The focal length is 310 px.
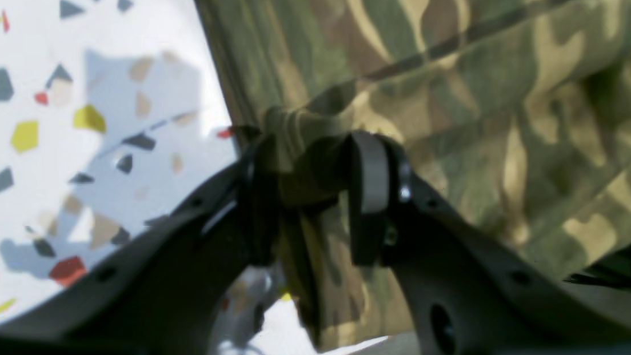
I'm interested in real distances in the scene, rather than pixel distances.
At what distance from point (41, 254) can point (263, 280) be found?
94mm

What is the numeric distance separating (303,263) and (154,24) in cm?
11.9

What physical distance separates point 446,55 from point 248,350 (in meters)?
0.17

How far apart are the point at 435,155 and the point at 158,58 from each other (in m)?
0.13

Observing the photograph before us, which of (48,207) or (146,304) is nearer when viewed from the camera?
(146,304)

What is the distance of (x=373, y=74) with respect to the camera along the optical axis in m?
0.14

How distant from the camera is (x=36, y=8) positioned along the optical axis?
12.3 cm

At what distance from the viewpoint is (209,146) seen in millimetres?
135

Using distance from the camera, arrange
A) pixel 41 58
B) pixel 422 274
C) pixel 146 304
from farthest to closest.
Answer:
pixel 41 58, pixel 422 274, pixel 146 304

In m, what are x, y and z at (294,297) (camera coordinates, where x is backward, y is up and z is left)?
(-0.146, -0.057, 0.010)

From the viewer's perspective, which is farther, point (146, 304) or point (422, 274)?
point (422, 274)

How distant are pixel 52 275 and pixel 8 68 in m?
0.09

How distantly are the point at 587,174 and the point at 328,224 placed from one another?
0.457 feet

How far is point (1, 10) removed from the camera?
0.12 m

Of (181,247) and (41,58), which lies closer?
(181,247)

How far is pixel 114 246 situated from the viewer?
13.5cm

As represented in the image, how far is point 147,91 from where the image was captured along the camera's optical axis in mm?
129

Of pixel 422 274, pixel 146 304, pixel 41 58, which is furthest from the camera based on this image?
pixel 41 58

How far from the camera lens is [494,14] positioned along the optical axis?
0.14 meters

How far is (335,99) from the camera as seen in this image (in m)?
0.14

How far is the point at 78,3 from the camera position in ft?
0.41

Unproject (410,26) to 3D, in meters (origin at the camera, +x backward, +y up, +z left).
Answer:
(-0.142, 0.070, -0.044)

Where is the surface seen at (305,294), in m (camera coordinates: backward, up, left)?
(-0.146, -0.055, 0.005)
